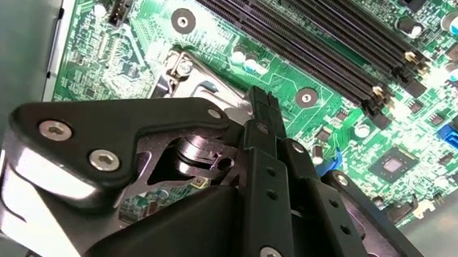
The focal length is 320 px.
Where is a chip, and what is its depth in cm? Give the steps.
Pixel: (397, 161)
Opposite edges: (380, 177), (407, 152)
Size in the image = √((407 − 380)² + (177 − 152)²) = 37 px
Real size ≈ 2.2 cm
Depth = focal length × real size ÷ size in the image = 320 × 2.2 ÷ 37 = 19.0 cm
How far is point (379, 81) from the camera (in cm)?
16.1
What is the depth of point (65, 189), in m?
0.071
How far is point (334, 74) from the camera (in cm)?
16.0
